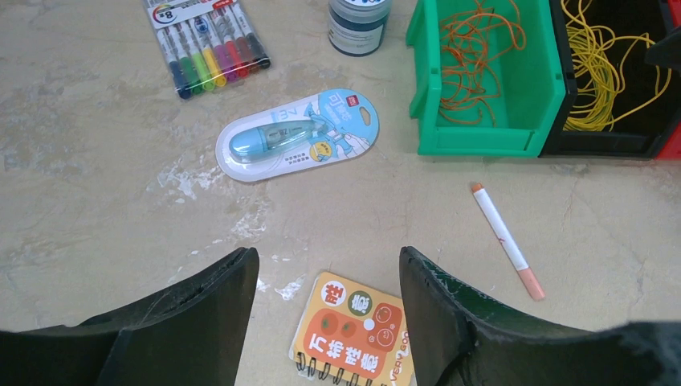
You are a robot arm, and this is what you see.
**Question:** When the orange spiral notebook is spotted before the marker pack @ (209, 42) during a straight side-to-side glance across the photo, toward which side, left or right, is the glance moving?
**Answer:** left

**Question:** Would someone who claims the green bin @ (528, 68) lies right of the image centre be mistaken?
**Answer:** no

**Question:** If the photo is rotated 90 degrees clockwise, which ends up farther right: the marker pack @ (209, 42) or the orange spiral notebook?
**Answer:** the marker pack

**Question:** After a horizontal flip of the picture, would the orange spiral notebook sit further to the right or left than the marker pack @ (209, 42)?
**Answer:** left

